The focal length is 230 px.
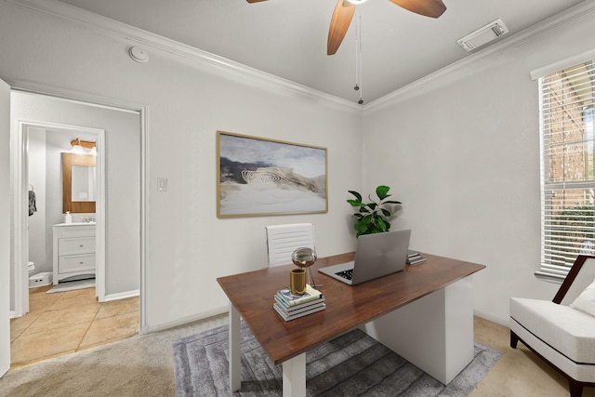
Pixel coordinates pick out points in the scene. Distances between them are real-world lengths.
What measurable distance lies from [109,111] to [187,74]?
1.41m

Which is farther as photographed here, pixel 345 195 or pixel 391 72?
pixel 345 195

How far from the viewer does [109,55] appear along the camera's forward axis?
1958 mm

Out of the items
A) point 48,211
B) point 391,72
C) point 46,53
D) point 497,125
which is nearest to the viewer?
point 46,53

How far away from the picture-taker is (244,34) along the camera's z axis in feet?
6.79

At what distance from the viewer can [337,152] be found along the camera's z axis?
3.43 m

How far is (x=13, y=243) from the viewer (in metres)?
2.35

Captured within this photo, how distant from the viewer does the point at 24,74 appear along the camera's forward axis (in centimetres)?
169

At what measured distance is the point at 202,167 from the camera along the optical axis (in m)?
2.37

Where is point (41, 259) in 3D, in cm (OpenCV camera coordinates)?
(-364, 87, 332)

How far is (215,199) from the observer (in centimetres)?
244

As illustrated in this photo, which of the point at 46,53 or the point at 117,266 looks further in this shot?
the point at 117,266

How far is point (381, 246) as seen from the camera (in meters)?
1.28

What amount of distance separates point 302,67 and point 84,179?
12.7ft

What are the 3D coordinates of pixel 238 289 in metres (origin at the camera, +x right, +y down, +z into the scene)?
(-0.31, 0.48, 1.24)

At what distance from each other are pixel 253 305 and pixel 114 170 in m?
2.95

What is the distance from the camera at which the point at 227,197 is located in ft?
8.21

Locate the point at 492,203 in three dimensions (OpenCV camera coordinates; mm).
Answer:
(1905, 45, 2281)

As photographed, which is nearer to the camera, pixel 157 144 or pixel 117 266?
pixel 157 144

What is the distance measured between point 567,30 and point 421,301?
2436 mm

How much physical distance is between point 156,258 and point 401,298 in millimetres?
2054

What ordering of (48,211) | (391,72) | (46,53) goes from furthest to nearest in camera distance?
(48,211) > (391,72) > (46,53)

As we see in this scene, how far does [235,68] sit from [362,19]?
4.42 feet
